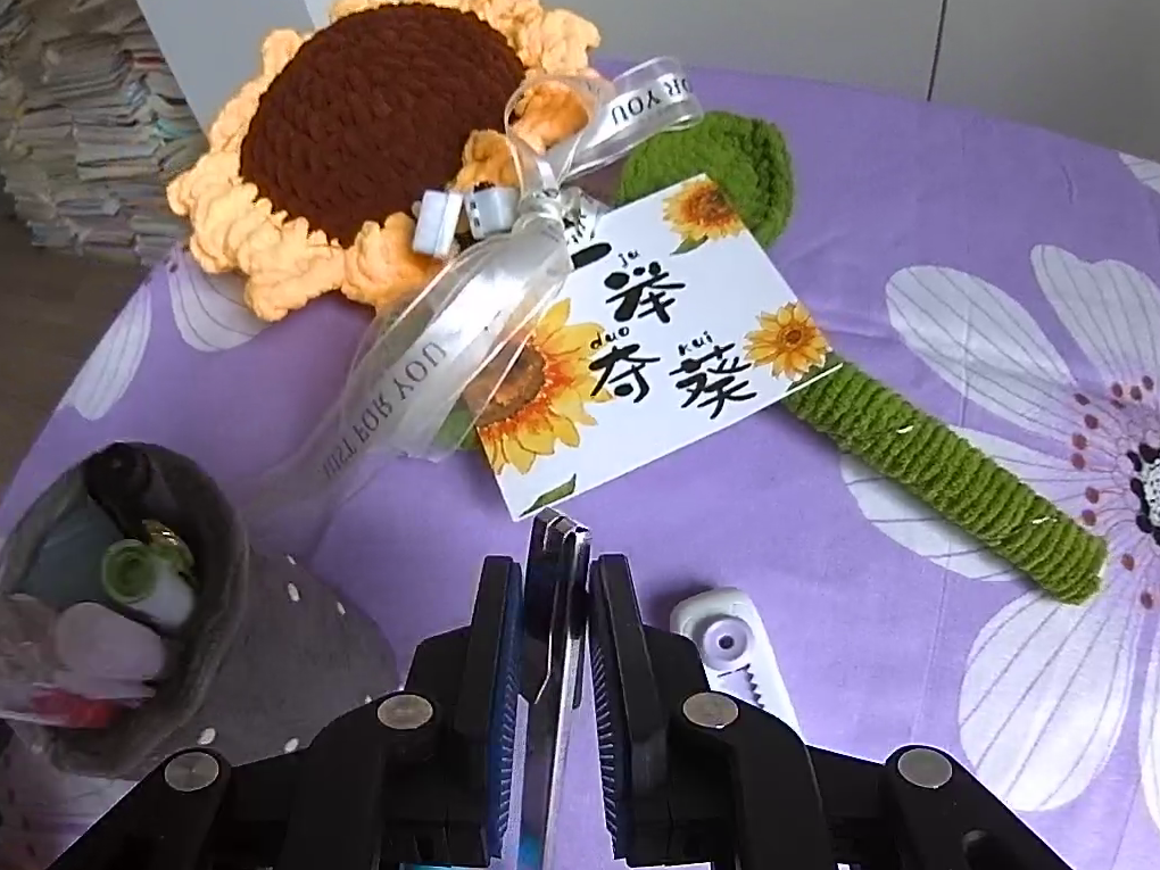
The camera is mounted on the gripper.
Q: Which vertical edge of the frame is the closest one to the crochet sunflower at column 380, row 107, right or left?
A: Left
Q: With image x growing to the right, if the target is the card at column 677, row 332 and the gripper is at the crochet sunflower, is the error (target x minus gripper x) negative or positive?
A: Positive
